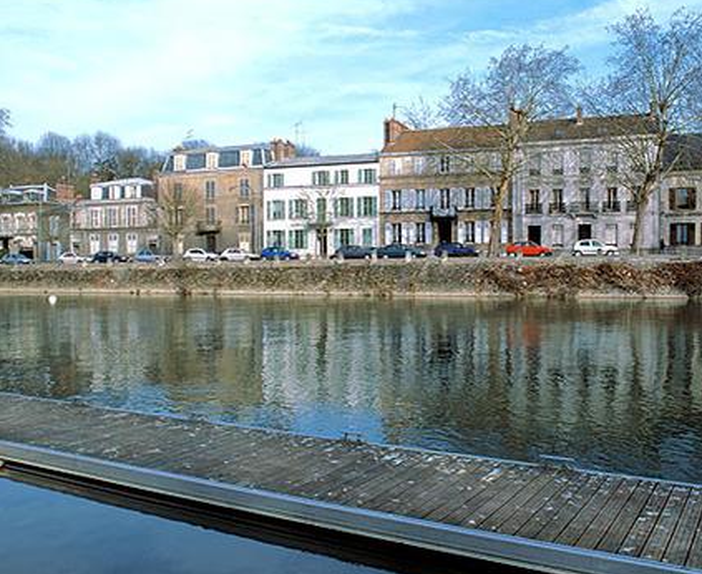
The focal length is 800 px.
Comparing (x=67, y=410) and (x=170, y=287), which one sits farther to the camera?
(x=170, y=287)

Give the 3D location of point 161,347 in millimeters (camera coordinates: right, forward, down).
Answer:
(-6103, 25501, 1954)

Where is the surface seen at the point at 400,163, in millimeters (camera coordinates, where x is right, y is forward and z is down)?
(4339, 70006, -10822)

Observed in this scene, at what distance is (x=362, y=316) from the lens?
37640 millimetres

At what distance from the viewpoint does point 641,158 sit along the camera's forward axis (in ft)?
169

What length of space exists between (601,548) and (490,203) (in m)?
61.9

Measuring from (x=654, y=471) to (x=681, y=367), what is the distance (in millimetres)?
10632

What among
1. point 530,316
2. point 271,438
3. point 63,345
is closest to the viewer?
point 271,438

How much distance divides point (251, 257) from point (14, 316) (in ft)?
94.0

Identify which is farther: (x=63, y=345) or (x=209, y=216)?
(x=209, y=216)

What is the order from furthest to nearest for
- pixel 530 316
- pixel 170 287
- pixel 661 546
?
pixel 170 287, pixel 530 316, pixel 661 546

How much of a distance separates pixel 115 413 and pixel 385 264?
40908 millimetres

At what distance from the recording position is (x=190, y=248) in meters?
78.9

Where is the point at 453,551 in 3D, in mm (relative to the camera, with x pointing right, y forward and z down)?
(945, 7334, 2437)

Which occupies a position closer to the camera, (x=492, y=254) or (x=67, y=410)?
(x=67, y=410)

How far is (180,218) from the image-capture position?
237 feet

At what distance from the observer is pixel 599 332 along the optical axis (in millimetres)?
29169

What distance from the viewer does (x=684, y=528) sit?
7522mm

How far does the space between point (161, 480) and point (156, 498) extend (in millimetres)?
255

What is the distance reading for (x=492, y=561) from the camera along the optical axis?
718 centimetres

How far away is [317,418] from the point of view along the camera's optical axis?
14309mm

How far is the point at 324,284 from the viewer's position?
5401 centimetres

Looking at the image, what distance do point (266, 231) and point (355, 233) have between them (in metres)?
8.84
